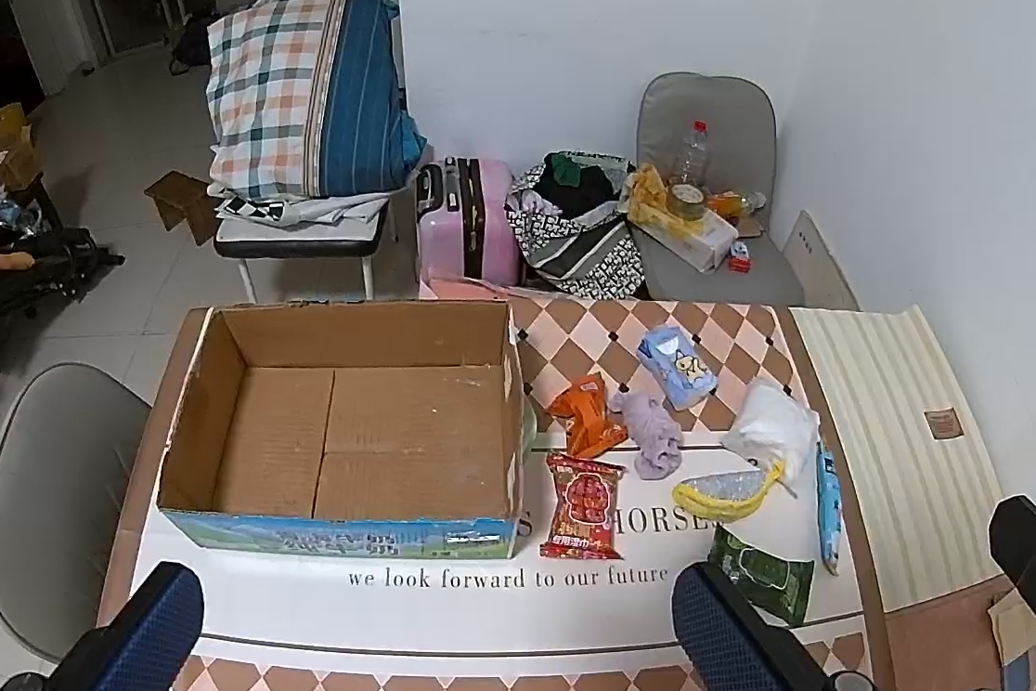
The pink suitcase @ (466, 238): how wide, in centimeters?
19.8cm.
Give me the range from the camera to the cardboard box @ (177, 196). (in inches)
73.3in.
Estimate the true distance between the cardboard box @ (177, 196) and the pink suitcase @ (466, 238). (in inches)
49.3in.
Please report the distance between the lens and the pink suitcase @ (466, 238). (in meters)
1.235m.
